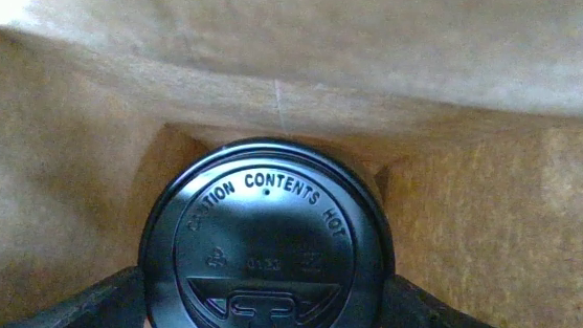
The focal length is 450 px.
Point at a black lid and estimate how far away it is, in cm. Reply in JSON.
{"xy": [266, 259], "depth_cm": 13.9}
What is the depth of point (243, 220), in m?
0.136
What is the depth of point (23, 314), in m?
0.128
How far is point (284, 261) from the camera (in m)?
0.138
